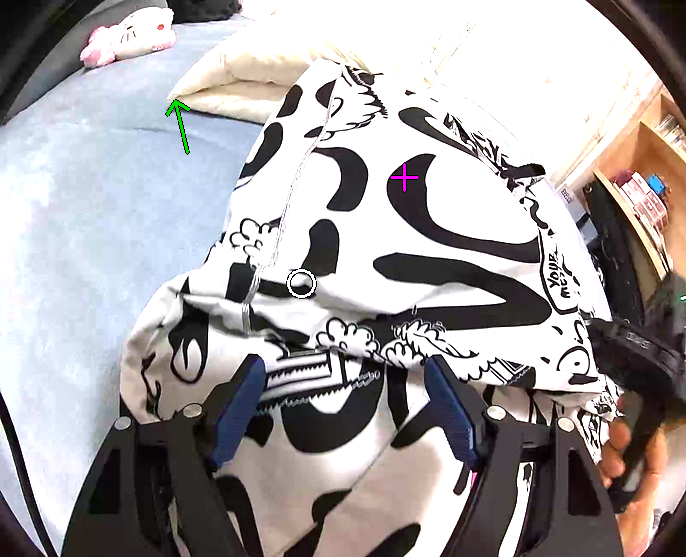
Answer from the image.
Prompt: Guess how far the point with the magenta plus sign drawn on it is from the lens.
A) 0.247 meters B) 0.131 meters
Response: B

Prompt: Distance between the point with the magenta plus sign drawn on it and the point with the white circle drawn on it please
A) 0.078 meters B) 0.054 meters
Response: A

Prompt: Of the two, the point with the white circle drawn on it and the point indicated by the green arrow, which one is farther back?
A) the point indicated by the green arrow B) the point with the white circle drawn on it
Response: A

